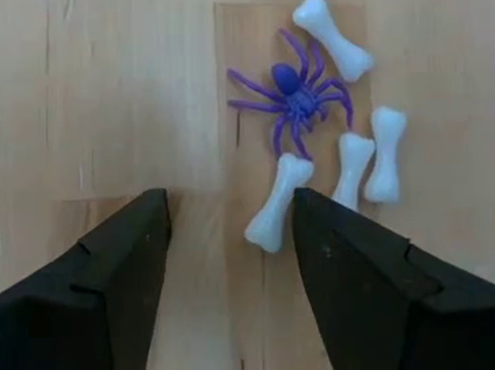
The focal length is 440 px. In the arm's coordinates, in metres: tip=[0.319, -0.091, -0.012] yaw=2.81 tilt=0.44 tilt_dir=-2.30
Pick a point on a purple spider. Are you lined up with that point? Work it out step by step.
Purple spider: pixel (301, 100)
Where the gripper would land: (229, 206)
Gap right in the picture: about 0.019 m
Gap up in the picture: about 0.027 m
Picture right, in the arm's axes = (cos(yaw), sin(yaw)) = (cos(2.81), sin(2.81)) = (-0.946, 0.326)
Picture up, in the arm's axes = (-sin(yaw), cos(yaw)) = (-0.326, -0.946)
Move = gap right * picture right + gap up * picture up = 0.019 * (-0.946, 0.326) + 0.027 * (-0.326, -0.946) = (-0.027, -0.019) m
Target = tip + move = (0.319, -0.091) + (-0.027, -0.019) = (0.292, -0.110) m
Distance to move = sqrt((-0.027)^2 + (-0.019)^2) = 0.033 m
Lined up (within 0.02 m)? 0.033 >= 0.02, so no
